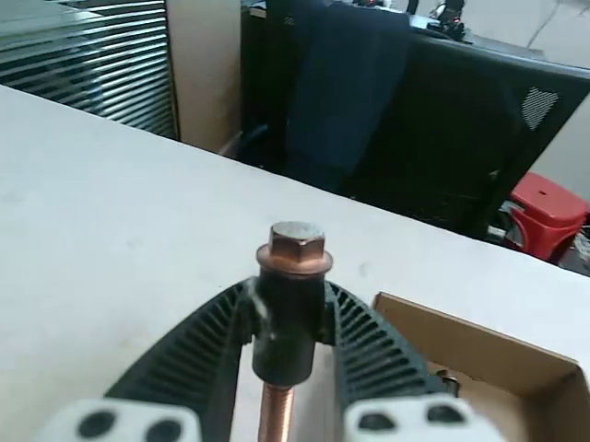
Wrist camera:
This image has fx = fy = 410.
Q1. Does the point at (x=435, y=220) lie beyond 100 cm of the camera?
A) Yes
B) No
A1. B)

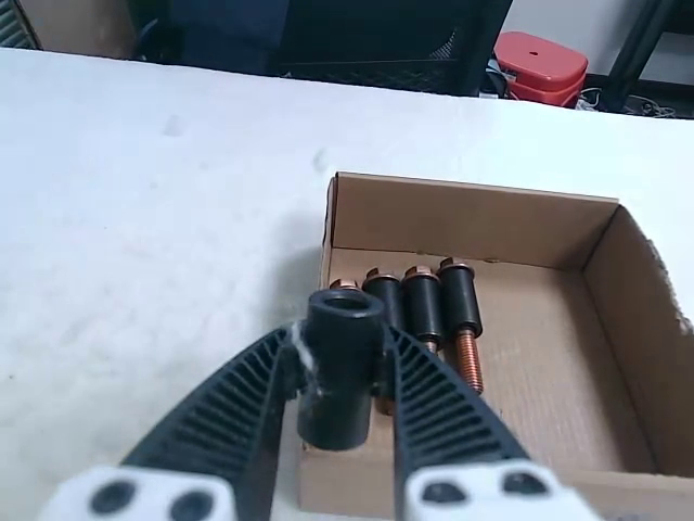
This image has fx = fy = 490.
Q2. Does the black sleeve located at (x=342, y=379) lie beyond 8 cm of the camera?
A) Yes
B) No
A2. A)

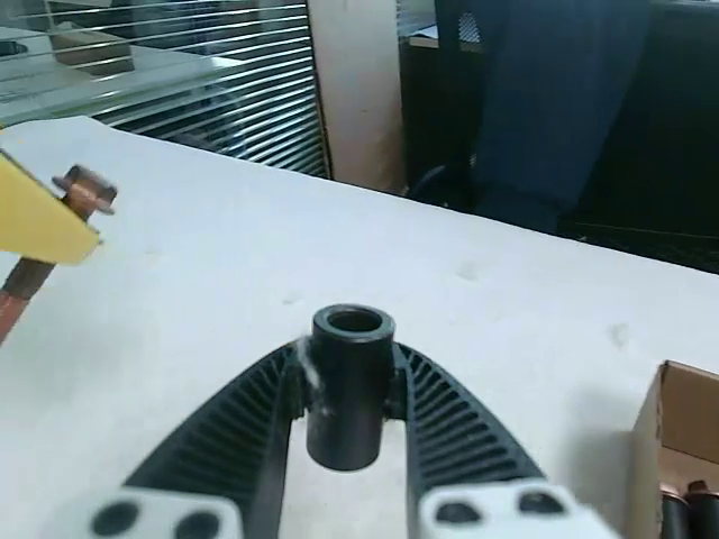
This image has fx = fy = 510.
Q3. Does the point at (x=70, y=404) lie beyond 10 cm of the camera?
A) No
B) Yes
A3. B)

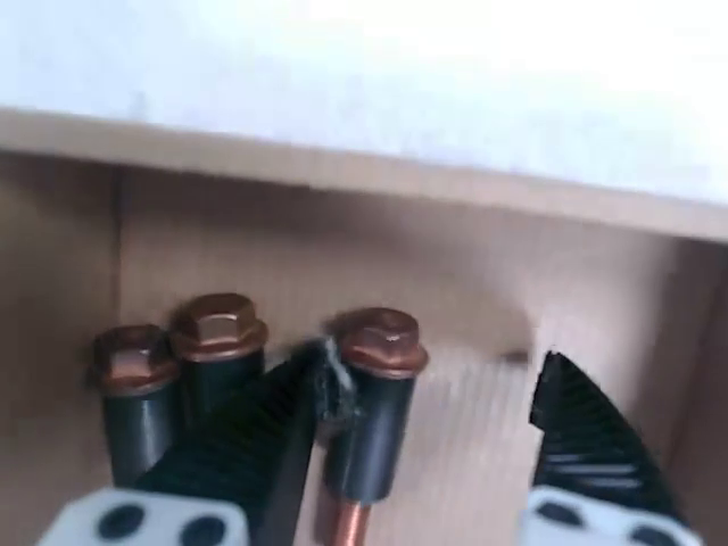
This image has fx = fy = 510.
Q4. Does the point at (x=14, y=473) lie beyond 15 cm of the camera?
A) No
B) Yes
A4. A)

